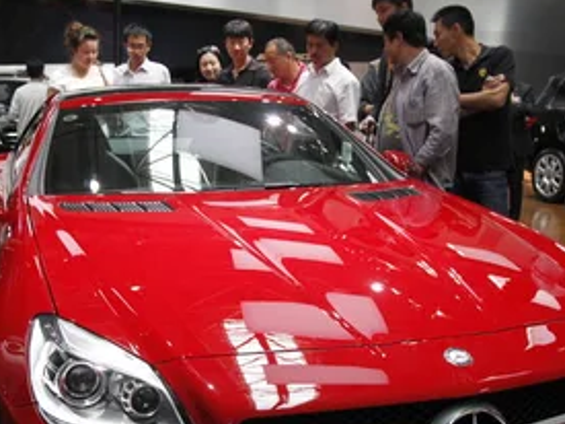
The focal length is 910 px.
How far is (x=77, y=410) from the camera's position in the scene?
172 centimetres

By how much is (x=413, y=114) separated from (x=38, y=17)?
9.18 metres

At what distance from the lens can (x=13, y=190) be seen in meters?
2.79

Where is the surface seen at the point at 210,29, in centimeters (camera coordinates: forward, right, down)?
(1199, -94, -234)

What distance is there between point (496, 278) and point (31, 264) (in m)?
1.07

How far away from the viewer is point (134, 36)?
601cm

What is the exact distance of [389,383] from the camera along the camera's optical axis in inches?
66.2

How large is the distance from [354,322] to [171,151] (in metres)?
1.22

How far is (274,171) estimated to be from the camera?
9.48 ft

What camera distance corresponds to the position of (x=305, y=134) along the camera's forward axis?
3.11m

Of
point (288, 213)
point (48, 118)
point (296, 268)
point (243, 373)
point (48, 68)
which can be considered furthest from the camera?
point (48, 68)

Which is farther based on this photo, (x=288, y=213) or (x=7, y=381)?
(x=288, y=213)

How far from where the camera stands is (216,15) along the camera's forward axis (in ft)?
37.8

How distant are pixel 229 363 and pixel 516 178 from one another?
145 inches

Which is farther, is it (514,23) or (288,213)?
(514,23)

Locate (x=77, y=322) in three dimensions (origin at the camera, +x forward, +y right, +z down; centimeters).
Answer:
(183, -42, 22)

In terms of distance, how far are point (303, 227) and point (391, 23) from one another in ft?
6.41

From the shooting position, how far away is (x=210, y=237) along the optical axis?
2.25m

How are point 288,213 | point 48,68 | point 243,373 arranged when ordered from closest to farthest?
point 243,373 → point 288,213 → point 48,68

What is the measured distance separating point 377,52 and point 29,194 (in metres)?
10.3

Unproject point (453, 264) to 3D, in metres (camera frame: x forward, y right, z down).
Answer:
(2.15, 0.40, 0.12)

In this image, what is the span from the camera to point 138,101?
3.13m
